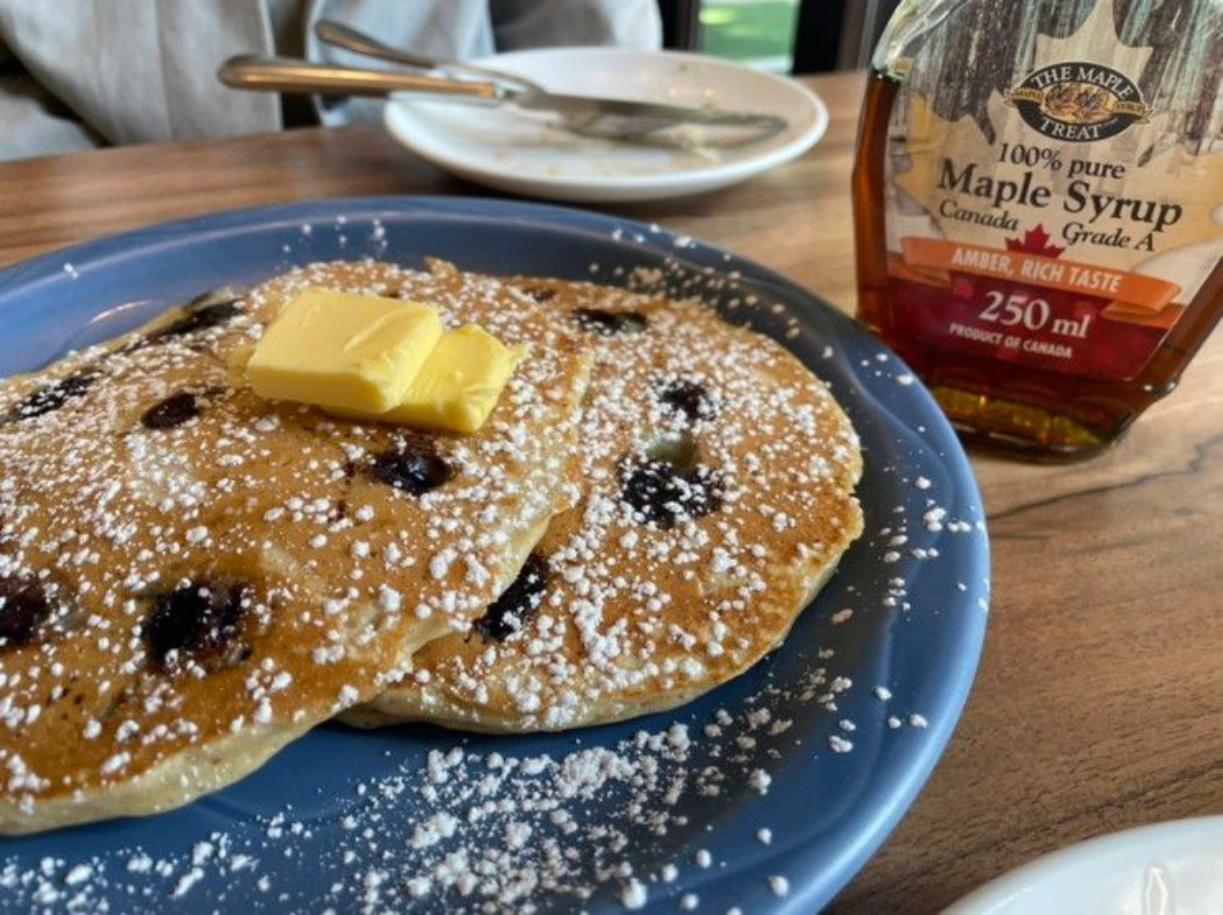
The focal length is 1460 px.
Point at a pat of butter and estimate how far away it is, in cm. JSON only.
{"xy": [455, 384], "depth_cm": 33.4}
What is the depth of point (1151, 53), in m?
0.339
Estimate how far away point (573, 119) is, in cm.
53.9
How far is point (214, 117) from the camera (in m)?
0.605
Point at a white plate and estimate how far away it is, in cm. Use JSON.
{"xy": [598, 160], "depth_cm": 52.2}
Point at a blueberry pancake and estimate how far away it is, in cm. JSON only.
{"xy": [655, 529], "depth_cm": 33.1}
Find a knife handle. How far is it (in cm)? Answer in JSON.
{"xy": [346, 81], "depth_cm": 52.0}
